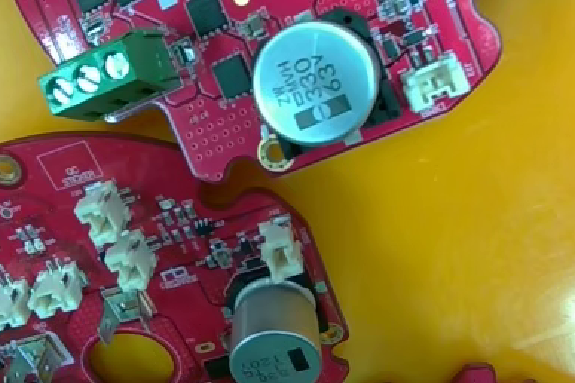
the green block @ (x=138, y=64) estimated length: 0.02 meters.
